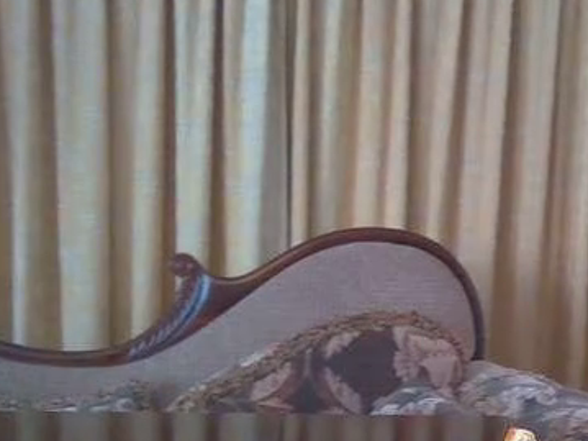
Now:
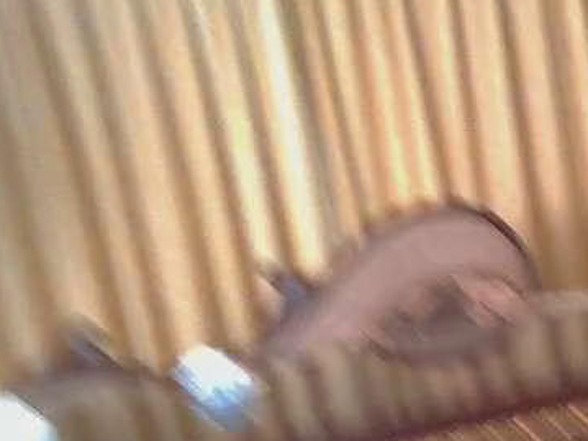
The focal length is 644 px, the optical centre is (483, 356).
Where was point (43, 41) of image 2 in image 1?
out of view
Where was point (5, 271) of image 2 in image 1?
out of view
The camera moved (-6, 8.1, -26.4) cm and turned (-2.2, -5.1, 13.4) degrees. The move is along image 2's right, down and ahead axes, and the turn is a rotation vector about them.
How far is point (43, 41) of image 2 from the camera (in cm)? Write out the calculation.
In image 1: out of view, so can't triangulate
Depth ≈ 196.8 cm
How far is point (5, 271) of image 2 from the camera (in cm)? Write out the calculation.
In image 1: out of view, so can't triangulate
Depth ≈ 204.5 cm
